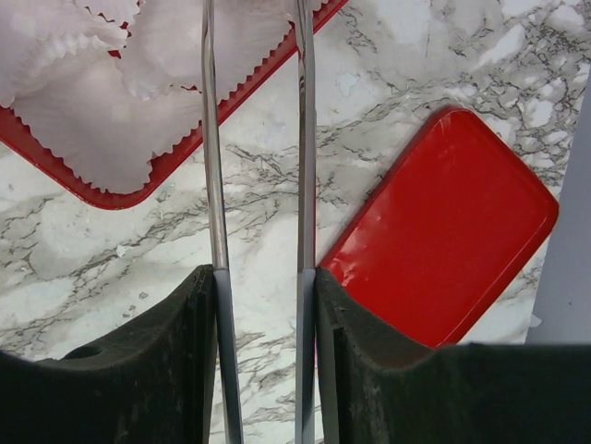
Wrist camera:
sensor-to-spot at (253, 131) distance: 9.8 inches
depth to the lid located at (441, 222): 13.0 inches
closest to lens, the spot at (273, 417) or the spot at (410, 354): The spot at (410, 354)
